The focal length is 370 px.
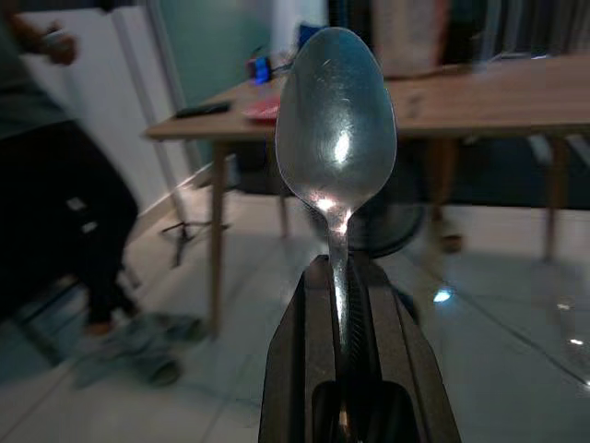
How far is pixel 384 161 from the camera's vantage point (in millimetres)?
124

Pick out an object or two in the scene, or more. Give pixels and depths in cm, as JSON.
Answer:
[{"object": "shiny metal spoon", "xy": [336, 129], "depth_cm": 11.9}]

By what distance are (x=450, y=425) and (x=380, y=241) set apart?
946 millimetres

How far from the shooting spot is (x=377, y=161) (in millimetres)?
122

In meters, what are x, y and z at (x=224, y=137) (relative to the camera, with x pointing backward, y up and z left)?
(-0.837, 0.175, 0.158)

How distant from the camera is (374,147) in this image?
12.1cm

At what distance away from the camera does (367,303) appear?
8.0cm

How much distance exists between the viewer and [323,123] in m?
0.12

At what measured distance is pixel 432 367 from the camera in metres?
0.07

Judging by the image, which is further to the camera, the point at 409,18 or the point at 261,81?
the point at 261,81

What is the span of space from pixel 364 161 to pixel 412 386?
0.234 ft

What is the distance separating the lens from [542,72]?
89.3 centimetres

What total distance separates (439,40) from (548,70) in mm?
271

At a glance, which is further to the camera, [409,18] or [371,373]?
[409,18]

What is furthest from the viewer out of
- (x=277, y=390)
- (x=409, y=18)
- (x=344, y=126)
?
(x=409, y=18)

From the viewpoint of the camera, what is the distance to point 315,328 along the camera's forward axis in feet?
0.24

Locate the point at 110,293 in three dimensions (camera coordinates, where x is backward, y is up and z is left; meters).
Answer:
(-1.068, -0.219, 0.529)

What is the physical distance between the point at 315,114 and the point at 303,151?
13 millimetres
